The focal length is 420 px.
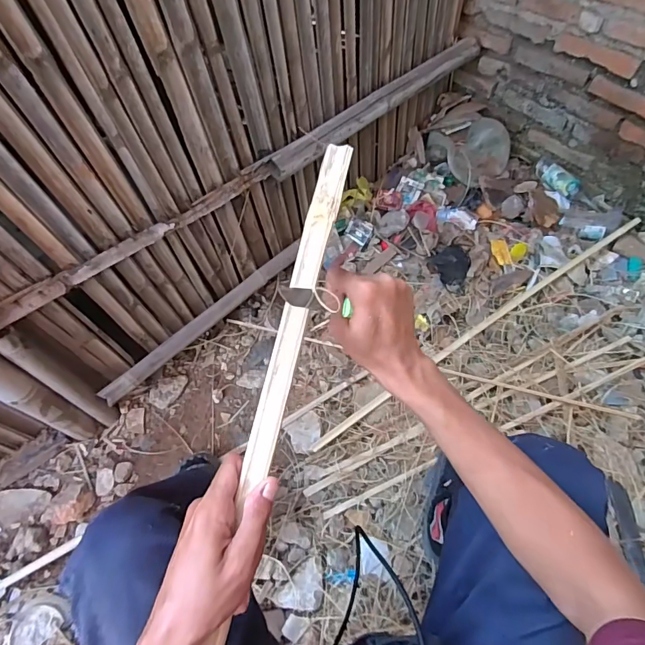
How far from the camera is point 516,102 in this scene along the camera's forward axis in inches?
53.68

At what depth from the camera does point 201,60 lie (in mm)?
794

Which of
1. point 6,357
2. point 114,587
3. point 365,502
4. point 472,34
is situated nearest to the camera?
point 114,587

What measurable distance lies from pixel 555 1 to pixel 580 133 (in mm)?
350

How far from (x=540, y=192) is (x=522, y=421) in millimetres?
718

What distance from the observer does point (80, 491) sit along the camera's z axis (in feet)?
3.366

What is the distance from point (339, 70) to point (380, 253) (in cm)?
49.8

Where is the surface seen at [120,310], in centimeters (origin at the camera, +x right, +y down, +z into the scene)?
(-47.9, -2.8, 100.6)

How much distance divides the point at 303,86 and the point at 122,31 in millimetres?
422

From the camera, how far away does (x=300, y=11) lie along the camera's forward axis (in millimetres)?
873

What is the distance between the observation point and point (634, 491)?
0.936 m

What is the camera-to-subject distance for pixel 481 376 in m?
1.061

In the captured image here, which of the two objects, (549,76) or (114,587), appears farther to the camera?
(549,76)

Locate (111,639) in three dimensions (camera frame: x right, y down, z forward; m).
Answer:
(-0.208, 0.312, 0.418)

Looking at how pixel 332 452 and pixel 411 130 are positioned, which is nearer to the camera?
pixel 332 452

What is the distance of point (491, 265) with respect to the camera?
121.9 centimetres

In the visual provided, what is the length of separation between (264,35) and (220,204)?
0.354 metres

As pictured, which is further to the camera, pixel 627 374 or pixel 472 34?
pixel 472 34

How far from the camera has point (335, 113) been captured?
3.632 ft

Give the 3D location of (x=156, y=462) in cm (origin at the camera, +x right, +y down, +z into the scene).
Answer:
(-43.1, 36.4, 110.1)

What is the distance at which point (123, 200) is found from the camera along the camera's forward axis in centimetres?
84.6

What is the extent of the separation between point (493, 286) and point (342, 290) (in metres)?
0.912

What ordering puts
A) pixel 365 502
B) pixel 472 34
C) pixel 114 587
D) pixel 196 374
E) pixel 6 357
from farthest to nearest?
pixel 472 34 > pixel 196 374 > pixel 365 502 > pixel 6 357 > pixel 114 587
